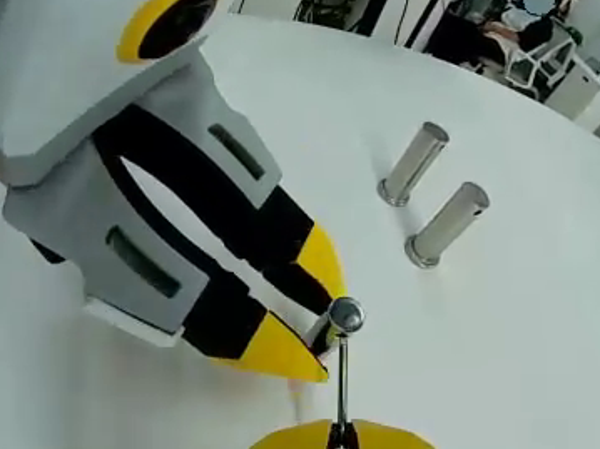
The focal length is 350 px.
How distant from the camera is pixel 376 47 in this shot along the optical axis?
1.427ft

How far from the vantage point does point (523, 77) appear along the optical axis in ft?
6.321

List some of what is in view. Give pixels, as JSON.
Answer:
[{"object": "thin wire cotter pin", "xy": [343, 379]}]

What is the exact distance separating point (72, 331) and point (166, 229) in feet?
0.312

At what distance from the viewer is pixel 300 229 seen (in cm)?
13.3

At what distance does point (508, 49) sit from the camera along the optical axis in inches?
70.67

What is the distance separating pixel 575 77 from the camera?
7.490ft

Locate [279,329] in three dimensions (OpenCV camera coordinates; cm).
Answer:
(-0.7, 3.5, 11.5)

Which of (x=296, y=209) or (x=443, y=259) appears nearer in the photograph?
(x=296, y=209)

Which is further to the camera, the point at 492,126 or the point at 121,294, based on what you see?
the point at 492,126

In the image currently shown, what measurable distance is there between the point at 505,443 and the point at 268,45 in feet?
1.360

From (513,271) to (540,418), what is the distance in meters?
0.119

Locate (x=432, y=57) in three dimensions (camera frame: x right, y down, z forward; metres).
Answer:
(0.199, -0.267, 0.484)

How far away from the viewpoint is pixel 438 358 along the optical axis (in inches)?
7.23

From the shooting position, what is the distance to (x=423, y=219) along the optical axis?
0.249 meters

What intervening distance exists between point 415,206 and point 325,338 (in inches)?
6.30

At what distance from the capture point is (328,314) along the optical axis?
4.53 inches
